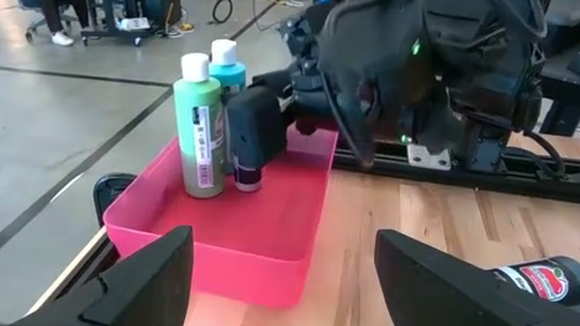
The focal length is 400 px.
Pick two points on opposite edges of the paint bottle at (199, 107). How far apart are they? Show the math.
Physical size ≈ 16.1 cm
Edges: (193, 53), (209, 196)
Apparent size = √((209 − 193)² + (196 − 53)²) = 144 px
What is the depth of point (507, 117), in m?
0.434
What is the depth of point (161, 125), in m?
2.448
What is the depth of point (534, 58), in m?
0.395
